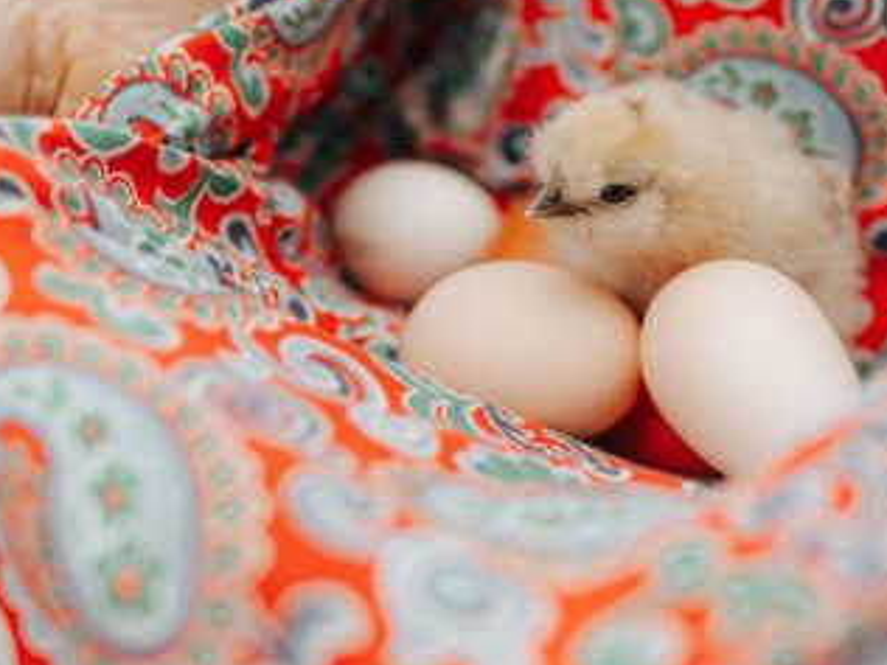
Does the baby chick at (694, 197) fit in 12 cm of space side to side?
Yes
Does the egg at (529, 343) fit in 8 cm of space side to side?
Yes
